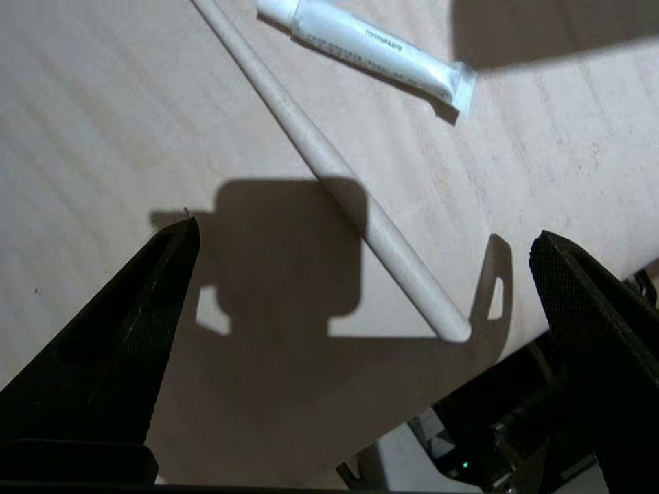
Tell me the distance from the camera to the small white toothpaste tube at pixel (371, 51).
Roughly 5.4 inches from the viewpoint.
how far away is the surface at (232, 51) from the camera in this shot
Somewhere near 5.4 inches.
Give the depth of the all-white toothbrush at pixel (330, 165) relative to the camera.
Close to 5.5 inches.
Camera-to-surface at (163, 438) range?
Somewhere near 5.7 inches.
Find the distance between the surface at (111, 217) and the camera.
Its depth is about 5.4 inches.
